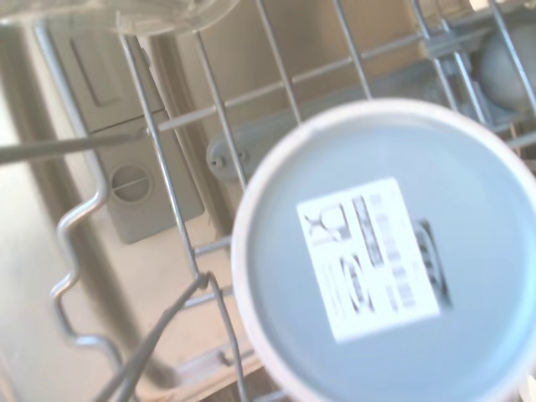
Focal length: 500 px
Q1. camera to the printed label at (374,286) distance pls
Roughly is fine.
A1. ~0.12m

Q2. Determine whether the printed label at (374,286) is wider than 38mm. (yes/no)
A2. No

